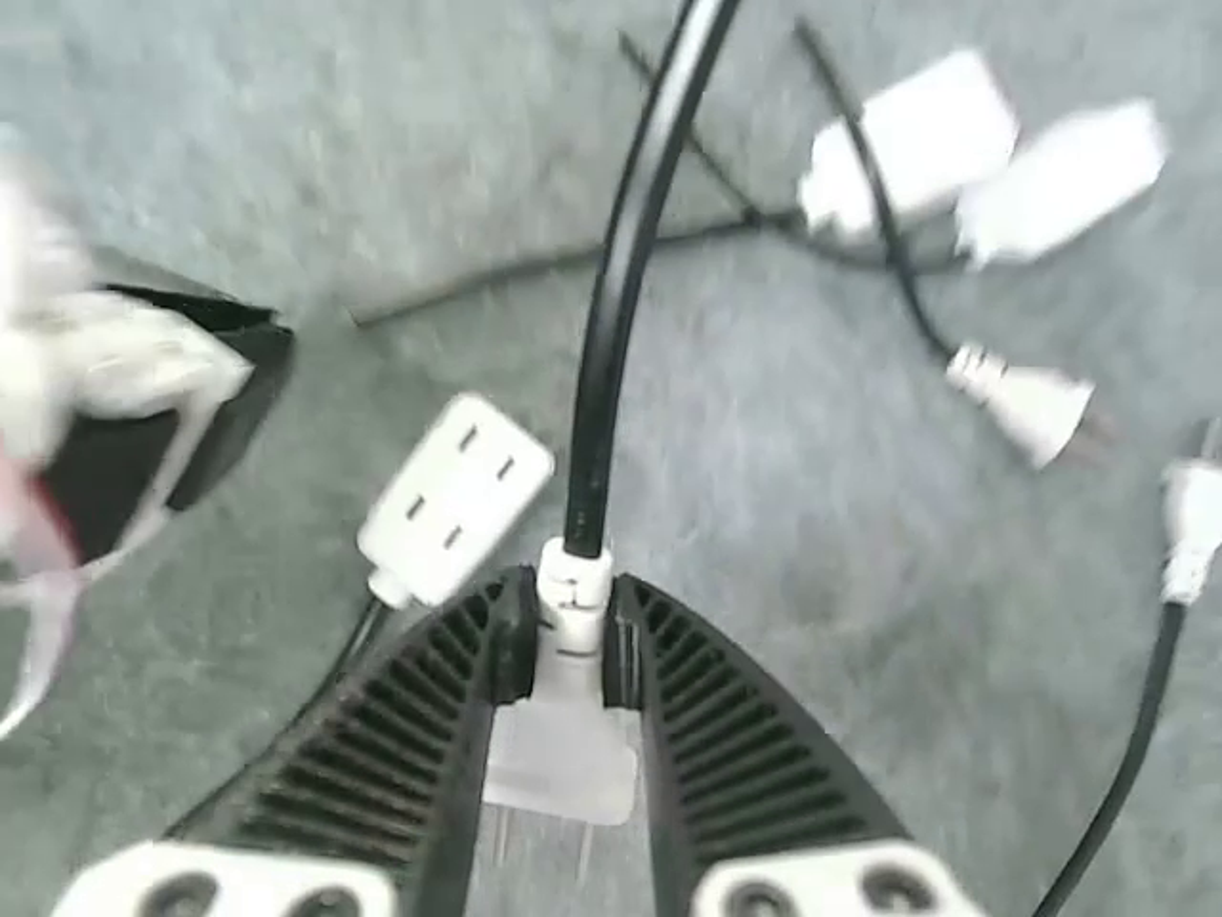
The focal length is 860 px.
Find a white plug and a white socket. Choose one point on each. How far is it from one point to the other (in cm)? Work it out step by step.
White plug: pixel (560, 736), depth ≈ 13.4 cm
White socket: pixel (453, 503), depth ≈ 21.8 cm
Gap in the image plane ≈ 4.7 cm
Depth gap = 21.8 − 13.4 = 8.4 cm
Distance = √(gap in the image plane² + depth gap²) = √(4.7² + 8.4²) = 9.6 cm
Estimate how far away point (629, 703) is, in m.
0.116
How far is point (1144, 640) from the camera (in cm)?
25.7
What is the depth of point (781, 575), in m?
0.247
